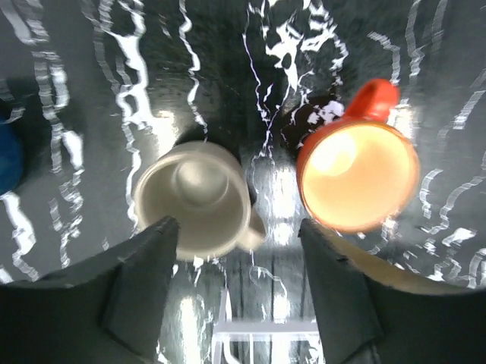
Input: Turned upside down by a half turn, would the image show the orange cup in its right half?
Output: No
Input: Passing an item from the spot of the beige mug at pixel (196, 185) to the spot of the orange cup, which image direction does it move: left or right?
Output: Right
